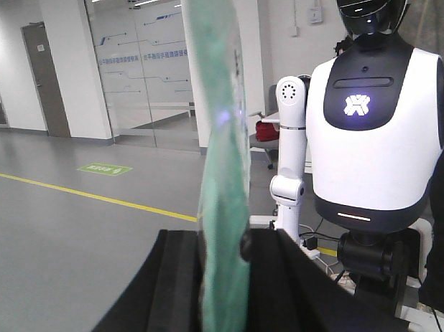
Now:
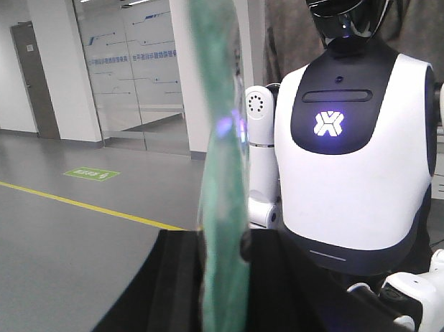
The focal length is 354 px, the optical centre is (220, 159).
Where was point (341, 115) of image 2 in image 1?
[368, 98]
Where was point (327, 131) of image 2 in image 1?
[355, 111]
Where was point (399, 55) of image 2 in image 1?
[415, 49]
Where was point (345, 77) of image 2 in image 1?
[370, 67]
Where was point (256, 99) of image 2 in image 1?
[290, 87]
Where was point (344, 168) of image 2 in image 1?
[370, 141]
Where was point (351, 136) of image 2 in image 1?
[376, 115]
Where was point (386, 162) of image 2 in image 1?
[405, 135]
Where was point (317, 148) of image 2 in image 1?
[347, 126]
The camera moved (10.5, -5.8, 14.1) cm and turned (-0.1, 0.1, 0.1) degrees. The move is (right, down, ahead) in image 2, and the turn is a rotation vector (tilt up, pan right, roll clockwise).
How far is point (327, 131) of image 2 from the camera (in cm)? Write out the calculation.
In image 1: (355, 111)
Lens distortion: small
With the camera's turn undone = (355, 111) rotated by (0.1, -0.1, -0.1) degrees = (354, 110)
Shift in x = 354 - 327 = 27 px
Pixels from centre = 354 - 220 = 134 px
Depth = (focal length × move right - pixels from centre × move ahead) / shift = (354 × 10.5 - 134 × 14.1) / 27 = (3717 - 1889.4) / 27 = 1827.6 / 27 = 67.7 cm
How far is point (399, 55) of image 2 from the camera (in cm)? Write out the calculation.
In image 1: (415, 49)
Lens distortion: small
With the camera's turn undone = (415, 49) rotated by (0.1, -0.1, -0.1) degrees = (414, 48)
Shift in x = 414 - 399 = 15 px
Pixels from centre = 414 - 220 = 194 px
Depth = (focal length × move right - pixels from centre × move ahead) / shift = (354 × 10.5 - 194 × 14.1) / 15 = (3717 - 2735.4) / 15 = 981.6 / 15 = 65.4 cm
